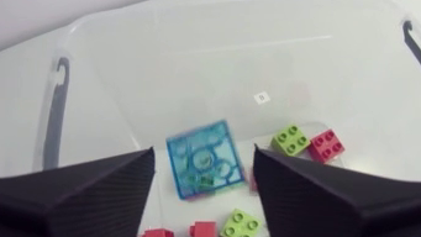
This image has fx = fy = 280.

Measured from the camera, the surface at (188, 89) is 23.8 centimetres away.
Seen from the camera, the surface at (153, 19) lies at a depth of 18.1 centimetres.
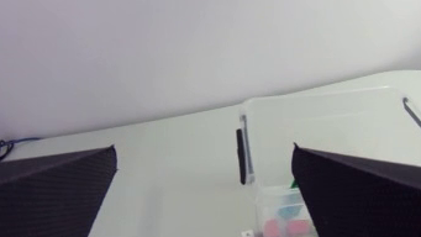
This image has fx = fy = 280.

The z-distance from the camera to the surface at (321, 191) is 8.4 centimetres.
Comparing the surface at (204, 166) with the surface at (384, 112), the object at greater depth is the surface at (204, 166).
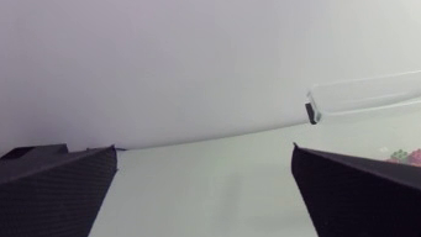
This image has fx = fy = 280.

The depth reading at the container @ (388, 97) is 48.3 centimetres.
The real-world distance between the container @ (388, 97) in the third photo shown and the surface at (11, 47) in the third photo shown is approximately 108.3 centimetres.
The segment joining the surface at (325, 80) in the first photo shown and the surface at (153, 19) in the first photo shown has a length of 18.1 centimetres.
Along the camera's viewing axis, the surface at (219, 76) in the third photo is 78.8 centimetres out.
